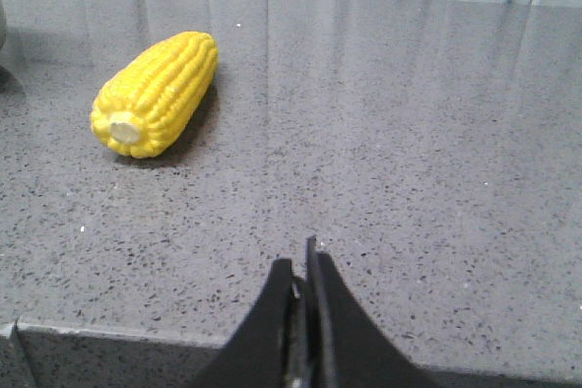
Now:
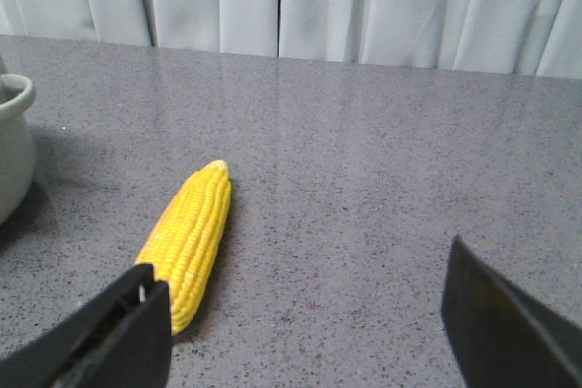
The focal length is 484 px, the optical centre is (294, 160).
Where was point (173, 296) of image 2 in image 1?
[152, 102]
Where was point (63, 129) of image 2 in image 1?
[40, 28]
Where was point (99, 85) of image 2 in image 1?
[80, 2]
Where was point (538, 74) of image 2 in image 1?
[533, 3]
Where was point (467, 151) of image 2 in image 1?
[466, 48]
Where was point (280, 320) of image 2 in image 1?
[272, 153]
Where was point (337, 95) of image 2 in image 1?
[329, 13]
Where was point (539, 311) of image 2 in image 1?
on the gripper
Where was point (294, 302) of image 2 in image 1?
[288, 142]
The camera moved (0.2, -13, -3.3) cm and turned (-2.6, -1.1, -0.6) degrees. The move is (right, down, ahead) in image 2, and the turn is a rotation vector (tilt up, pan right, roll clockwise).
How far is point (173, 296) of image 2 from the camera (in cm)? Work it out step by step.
Same point in image 1: (152, 102)
Lens distortion: small
With the camera's turn undone = (152, 102) rotated by (2.6, 1.1, 0.6) degrees = (162, 79)
Shift in y = 79 − 296 = -217 px
Pixels from centre = 79 − 160 = -81 px
Depth = (focal length × move down − pixels from centre × move ahead) / shift = (484 × (-13) − (-81) × (-3.3)) / (-217) = (-6292 − 267.3) / (-217) = -6559.3 / (-217) = 30.2 cm
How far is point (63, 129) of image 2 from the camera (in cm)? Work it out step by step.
Same point in image 1: (40, 28)
Lens distortion: small
With the camera's turn undone = (40, 28) rotated by (2.6, 1.1, 0.6) degrees = (50, 3)
Shift in y = 3 − 129 = -126 px
Pixels from centre = 3 − 160 = -157 px
Depth = (focal length × move down − pixels from centre × move ahead) / shift = (484 × (-13) − (-157) × (-3.3)) / (-126) = (-6292 − 518.1) / (-126) = -6810.1 / (-126) = 54.0 cm
